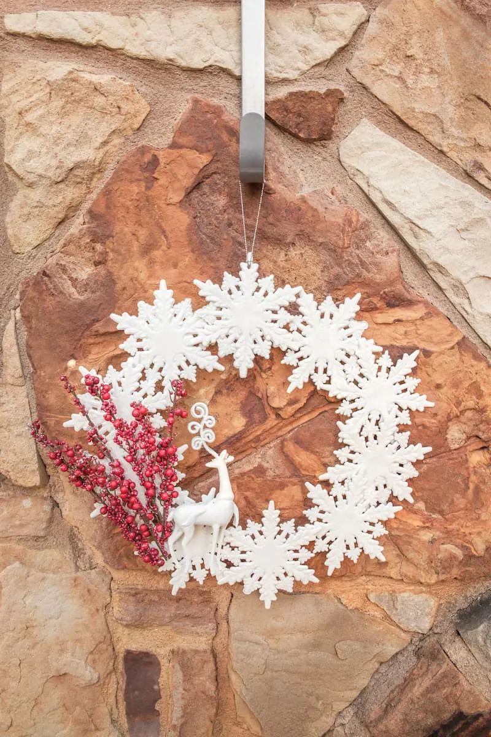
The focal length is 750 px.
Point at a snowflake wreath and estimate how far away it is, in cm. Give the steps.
Position in the image: (242, 339)
Opposite edges: (36, 428), (428, 452)
Size in the image = sqrt((428 - 36)^2 + (452 - 428)^2) = 393 px
Physical size: about 39.8 cm
Depth = focal length * physical size / size in the image = 750 * 39.8 / 393 = 76.0 cm
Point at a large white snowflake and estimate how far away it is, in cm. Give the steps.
Position in the image: (166, 339)
Opposite edges: (140, 301), (192, 379)
Size in the image = sqrt((192 - 140)^2 + (379 - 301)^2) = 94 px
Physical size: about 9.4 cm
Depth = focal length * physical size / size in the image = 750 * 9.4 / 94 = 75.0 cm
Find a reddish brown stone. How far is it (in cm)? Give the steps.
Position in the image: (166, 609)
Opposite edges: (113, 604), (214, 615)
Size in the image = sqrt((214 - 113)^2 + (615 - 604)^2) = 102 px
Physical size: about 10.9 cm
Depth = focal length * physical size / size in the image = 750 * 10.9 / 102 = 80.1 cm
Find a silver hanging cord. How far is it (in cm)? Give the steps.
Position in the image: (255, 228)
Opposite edges: (248, 268), (262, 181)
Size in the image = sqrt((262 - 248)^2 + (268 - 181)^2) = 88 px
Physical size: about 8.8 cm
Depth = focal length * physical size / size in the image = 750 * 8.8 / 88 = 75.0 cm
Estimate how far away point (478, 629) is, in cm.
78.8
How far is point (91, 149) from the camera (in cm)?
76.4
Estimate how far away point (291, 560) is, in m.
0.774
